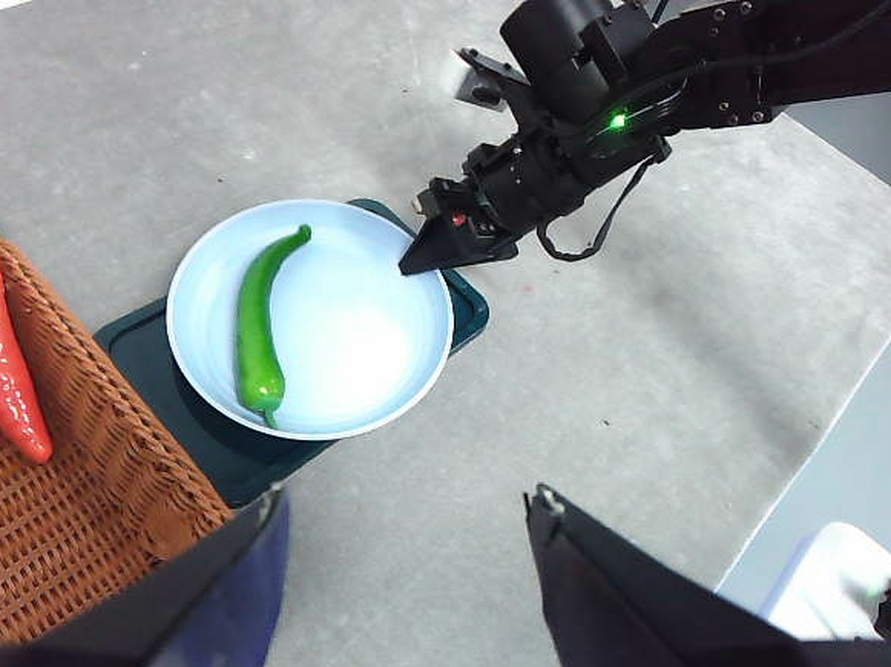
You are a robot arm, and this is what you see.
| the pale blue plate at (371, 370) forward separation from the fingertips along the gripper's pointing direction | 372 millimeters |
| fingertip-to-pepper distance | 370 millimeters |
| the pale blue plate lateral offset from jaws | Left: 30 millimeters |
